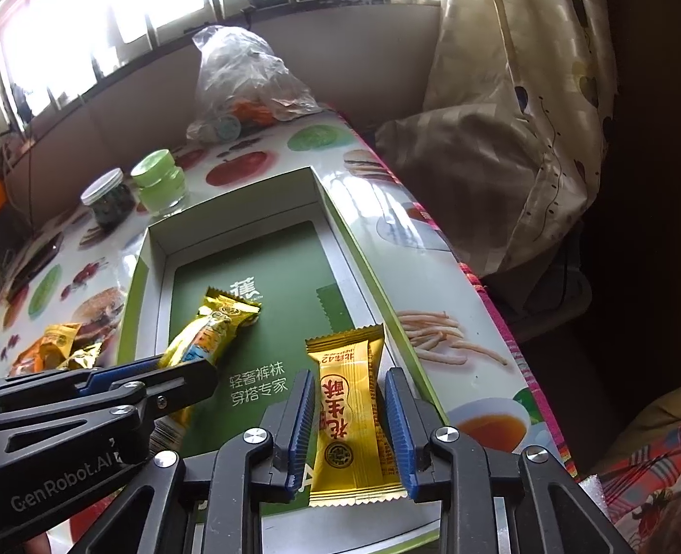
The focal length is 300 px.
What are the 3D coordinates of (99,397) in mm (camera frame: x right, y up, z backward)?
(-78, -36, -68)

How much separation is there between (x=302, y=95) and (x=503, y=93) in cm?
36.4

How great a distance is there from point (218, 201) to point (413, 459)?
22.4 centimetres

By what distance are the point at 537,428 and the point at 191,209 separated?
273 millimetres

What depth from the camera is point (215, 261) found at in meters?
0.22

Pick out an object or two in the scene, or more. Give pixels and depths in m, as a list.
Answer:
- yellow peanut candy packet (348, 406): 0.111 m

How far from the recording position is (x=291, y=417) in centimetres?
8.6

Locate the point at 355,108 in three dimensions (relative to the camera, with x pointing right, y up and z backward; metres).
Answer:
(0.029, 0.354, -0.563)

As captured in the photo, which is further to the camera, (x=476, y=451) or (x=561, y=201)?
(x=561, y=201)

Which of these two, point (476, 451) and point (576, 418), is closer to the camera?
point (476, 451)

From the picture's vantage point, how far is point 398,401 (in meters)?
0.10

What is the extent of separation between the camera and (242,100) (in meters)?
0.39

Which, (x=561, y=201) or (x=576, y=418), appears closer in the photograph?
(x=561, y=201)

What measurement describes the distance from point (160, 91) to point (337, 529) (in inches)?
27.11

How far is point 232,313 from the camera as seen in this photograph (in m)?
0.17

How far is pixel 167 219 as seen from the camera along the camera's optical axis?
21.4 centimetres

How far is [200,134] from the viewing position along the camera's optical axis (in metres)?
0.43

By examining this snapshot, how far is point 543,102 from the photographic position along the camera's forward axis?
327 millimetres
